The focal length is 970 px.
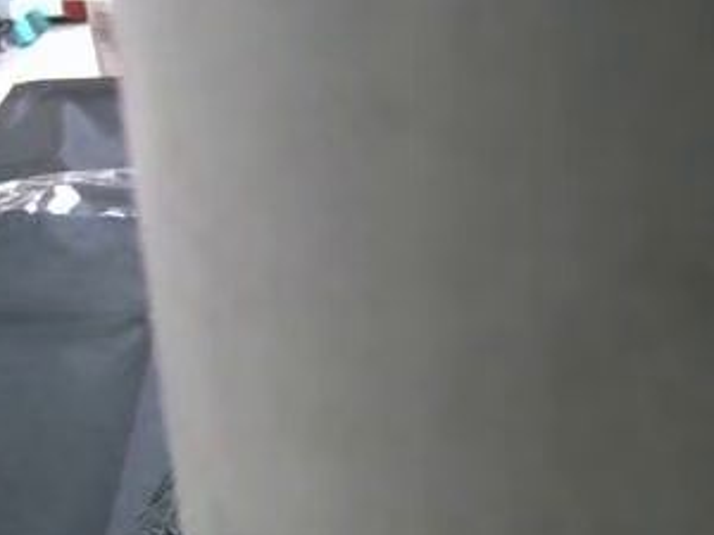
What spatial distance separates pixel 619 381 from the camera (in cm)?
4.7

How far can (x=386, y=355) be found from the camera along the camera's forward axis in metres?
0.05

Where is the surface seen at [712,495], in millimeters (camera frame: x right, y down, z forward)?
(18, 12, 48)

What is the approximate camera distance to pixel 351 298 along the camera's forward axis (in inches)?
1.93

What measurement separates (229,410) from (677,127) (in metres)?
0.03

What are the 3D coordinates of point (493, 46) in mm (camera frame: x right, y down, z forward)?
(6, -10, 44)

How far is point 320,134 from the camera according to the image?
1.87 inches

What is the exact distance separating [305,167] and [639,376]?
19 millimetres

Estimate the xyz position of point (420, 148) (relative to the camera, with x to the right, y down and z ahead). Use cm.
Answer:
(0.3, -0.6, 4.6)

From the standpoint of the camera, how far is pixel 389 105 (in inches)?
1.81

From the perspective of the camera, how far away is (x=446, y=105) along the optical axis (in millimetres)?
45

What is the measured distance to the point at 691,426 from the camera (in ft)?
0.15

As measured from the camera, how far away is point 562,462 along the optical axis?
48 mm

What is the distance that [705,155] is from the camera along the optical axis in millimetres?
44

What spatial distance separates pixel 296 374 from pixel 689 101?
0.079 ft
